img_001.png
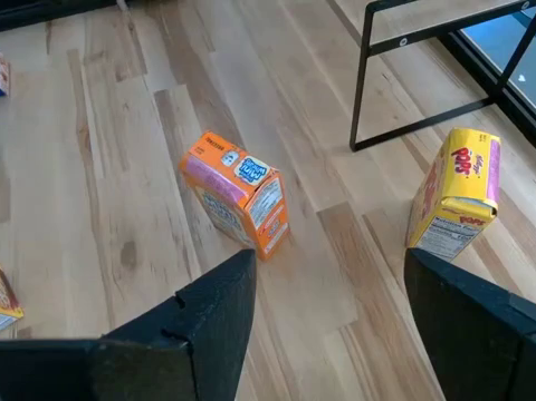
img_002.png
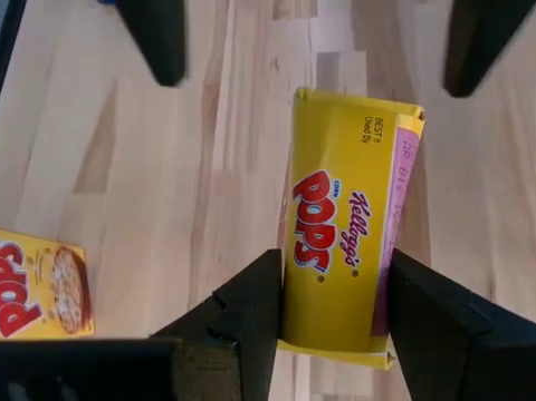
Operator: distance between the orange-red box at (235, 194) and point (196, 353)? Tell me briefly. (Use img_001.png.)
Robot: Approximately 0.208 m.
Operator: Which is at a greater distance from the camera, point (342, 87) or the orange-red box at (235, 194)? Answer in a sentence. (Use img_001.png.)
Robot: My answer is point (342, 87).
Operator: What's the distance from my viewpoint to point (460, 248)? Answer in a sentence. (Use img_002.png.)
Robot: That's 0.257 m.
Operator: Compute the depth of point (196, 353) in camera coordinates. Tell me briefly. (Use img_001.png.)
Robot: Close to 0.065 m.
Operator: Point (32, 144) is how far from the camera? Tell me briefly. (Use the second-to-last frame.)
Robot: 0.479 m from the camera.
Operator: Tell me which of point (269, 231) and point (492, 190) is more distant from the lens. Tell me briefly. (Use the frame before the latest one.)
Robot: Looks like point (269, 231).
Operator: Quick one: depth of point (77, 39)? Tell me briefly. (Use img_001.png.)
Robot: Roughly 0.574 m.
